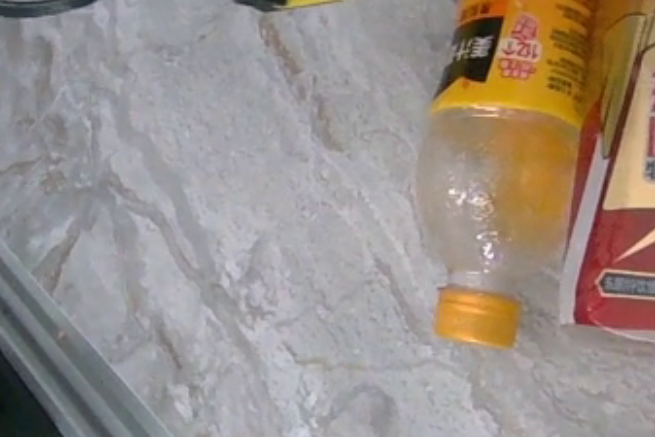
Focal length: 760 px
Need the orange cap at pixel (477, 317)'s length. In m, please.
Probably 0.030 m.
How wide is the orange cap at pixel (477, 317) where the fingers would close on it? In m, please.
Close to 0.018 m.
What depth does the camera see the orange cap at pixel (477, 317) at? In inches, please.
It's roughly 10.6 in from the lens.
